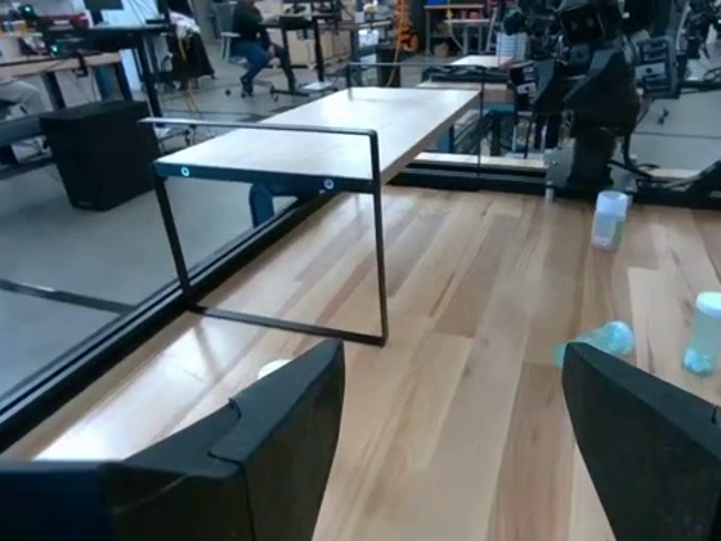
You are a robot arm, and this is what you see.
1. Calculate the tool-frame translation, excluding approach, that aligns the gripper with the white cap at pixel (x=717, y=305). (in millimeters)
right: 199 / down: 80
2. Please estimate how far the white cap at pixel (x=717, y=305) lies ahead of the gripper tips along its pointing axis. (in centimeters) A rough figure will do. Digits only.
22
